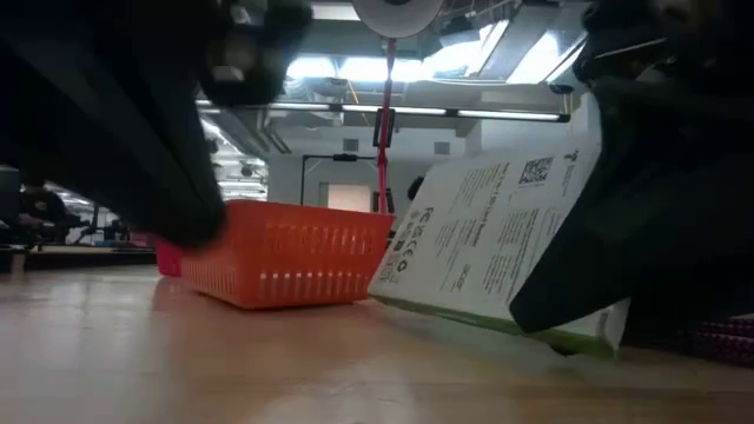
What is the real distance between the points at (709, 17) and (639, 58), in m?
0.063
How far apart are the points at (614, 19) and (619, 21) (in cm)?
0.2
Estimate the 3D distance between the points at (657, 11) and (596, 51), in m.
0.066
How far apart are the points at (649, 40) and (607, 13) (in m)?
0.020
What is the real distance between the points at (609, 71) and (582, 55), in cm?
1.3
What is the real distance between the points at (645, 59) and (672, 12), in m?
0.064
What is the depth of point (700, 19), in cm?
8.6
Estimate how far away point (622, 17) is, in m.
0.141
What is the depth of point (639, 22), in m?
0.139
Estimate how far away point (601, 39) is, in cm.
15.3
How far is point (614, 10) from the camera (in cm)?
14.1
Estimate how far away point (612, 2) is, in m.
0.139
